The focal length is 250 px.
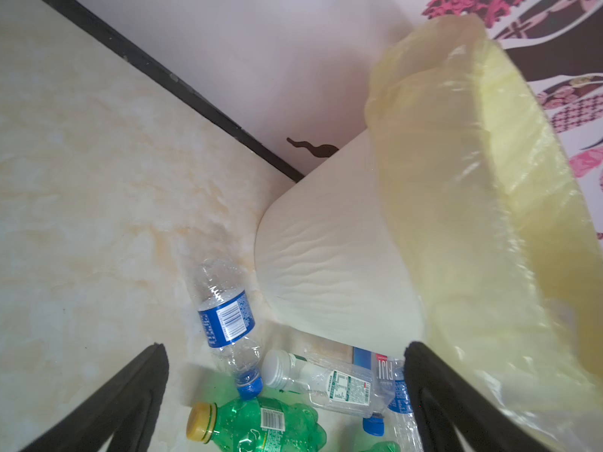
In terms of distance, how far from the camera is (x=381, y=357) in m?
0.409

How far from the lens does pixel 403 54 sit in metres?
0.176

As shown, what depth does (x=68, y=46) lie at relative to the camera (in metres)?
0.276

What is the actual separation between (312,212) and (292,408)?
226mm

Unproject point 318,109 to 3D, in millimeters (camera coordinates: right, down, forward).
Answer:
(24, -163, 373)

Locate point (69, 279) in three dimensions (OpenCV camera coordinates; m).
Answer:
(-0.234, 0.050, 0.240)

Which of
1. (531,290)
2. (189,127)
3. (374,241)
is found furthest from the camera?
(189,127)

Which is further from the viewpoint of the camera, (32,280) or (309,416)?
(309,416)

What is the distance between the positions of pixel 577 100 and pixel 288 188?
0.366 m

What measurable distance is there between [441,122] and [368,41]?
0.662 feet

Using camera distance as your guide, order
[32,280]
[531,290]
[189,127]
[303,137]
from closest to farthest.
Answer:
[531,290] < [32,280] < [189,127] < [303,137]

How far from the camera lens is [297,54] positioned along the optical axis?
313 mm

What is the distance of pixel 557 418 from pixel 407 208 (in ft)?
0.397

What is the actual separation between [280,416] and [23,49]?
0.477 metres

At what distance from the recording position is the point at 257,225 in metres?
0.385

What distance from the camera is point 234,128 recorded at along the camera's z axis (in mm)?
404

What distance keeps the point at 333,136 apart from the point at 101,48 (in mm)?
337

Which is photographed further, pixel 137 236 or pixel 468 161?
pixel 137 236

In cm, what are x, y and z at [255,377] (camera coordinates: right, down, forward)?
(-5.5, 16.5, 29.9)

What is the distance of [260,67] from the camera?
1.101 ft

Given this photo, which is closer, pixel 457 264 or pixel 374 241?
pixel 457 264

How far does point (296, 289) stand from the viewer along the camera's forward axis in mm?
291

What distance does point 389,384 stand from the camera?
40.3 cm
